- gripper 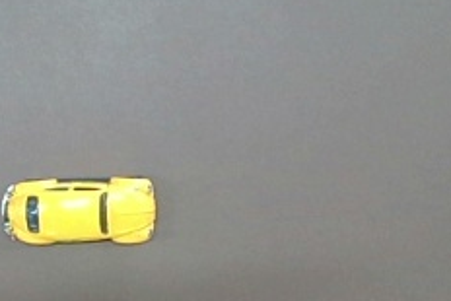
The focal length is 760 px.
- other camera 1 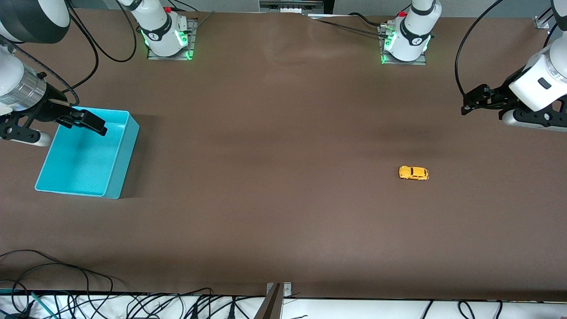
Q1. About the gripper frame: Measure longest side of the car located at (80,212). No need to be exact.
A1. 0.11 m

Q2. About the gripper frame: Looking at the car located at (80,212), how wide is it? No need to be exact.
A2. 0.05 m

